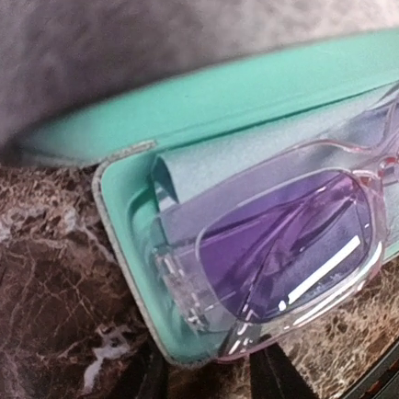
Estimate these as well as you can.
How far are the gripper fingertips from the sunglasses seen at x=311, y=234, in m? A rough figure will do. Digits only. 0.05
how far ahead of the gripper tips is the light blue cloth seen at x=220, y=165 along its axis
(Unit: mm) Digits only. 11
